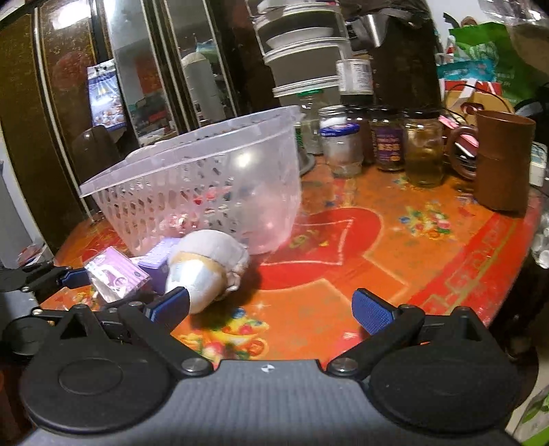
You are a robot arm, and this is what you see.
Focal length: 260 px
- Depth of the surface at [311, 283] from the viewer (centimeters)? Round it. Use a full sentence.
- The surface at [311, 283] appears at a camera distance of 22 centimeters.
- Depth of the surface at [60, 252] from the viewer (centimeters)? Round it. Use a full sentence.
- The surface at [60, 252] appears at a camera distance of 47 centimeters.
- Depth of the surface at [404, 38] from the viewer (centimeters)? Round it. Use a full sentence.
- The surface at [404, 38] appears at a camera distance of 33 centimeters.
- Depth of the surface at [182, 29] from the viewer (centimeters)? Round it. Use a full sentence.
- The surface at [182, 29] appears at a camera distance of 93 centimeters.
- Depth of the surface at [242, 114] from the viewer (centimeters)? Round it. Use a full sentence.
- The surface at [242, 114] appears at a camera distance of 126 centimeters.
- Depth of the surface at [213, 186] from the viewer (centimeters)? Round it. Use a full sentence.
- The surface at [213, 186] appears at a camera distance of 22 centimeters.
